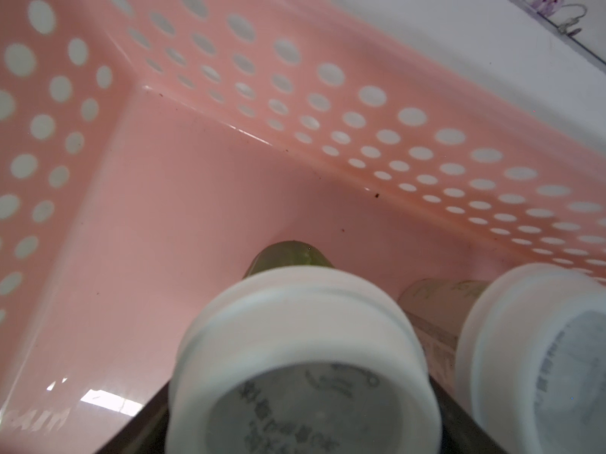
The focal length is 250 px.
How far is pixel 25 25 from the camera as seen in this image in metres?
0.077

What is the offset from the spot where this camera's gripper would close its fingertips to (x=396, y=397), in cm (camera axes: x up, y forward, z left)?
(1.1, -3.1, -2.6)

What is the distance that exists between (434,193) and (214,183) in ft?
0.374

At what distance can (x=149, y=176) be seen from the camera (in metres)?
0.130

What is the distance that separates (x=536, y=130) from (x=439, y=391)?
0.079 metres

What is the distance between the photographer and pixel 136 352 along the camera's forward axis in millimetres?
126

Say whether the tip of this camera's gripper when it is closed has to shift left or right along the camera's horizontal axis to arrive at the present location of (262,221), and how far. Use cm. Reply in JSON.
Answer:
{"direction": "left", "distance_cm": 1.9}

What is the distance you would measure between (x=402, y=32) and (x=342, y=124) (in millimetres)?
116

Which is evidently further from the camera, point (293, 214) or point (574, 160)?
point (293, 214)

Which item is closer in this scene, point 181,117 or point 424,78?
point 424,78

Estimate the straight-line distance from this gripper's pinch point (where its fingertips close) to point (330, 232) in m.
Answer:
0.073

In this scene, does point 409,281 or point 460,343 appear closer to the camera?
point 460,343

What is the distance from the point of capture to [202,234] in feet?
0.439

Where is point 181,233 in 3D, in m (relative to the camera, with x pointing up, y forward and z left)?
(-0.003, 0.132, 0.064)

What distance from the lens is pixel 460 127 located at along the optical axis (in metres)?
0.085

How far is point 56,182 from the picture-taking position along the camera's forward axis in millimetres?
104

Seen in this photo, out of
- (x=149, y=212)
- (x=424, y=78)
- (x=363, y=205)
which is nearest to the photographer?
(x=424, y=78)

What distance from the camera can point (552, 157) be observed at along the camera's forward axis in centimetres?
8.3

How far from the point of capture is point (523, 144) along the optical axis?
0.083 m

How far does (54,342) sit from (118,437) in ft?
0.304

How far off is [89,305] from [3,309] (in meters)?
0.029

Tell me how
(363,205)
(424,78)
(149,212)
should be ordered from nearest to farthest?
1. (424,78)
2. (149,212)
3. (363,205)

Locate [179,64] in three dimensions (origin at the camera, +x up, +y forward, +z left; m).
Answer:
(0.065, 0.106, 0.053)

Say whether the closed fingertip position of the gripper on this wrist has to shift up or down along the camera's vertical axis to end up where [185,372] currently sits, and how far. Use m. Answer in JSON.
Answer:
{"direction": "up", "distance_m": 0.018}

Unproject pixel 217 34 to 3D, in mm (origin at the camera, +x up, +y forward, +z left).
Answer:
(60, 83, 29)

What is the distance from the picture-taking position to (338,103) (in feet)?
0.309

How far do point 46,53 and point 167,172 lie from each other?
58 millimetres
